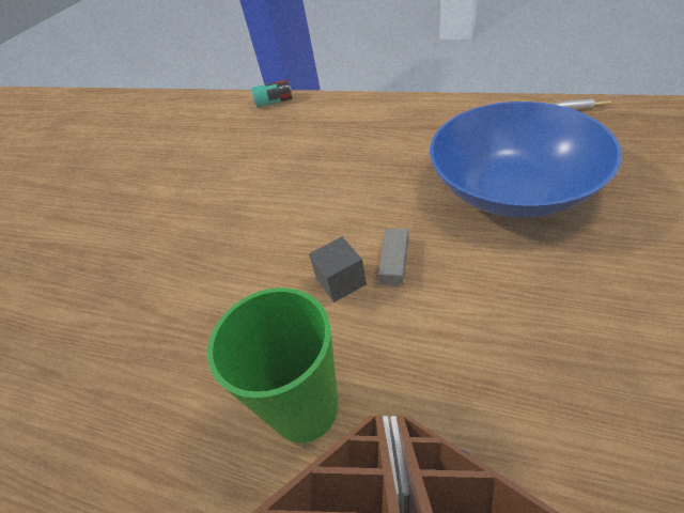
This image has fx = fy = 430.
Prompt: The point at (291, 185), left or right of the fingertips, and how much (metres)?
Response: 0.075 metres left

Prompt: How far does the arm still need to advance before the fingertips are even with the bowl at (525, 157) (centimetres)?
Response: Roughly 34.3 centimetres

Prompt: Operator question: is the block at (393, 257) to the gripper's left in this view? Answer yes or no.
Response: No

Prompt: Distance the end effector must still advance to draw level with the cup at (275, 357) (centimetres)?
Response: Roughly 16.5 centimetres

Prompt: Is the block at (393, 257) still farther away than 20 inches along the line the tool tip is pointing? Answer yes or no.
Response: No

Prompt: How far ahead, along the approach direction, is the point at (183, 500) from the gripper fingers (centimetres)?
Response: Roughly 12.9 centimetres

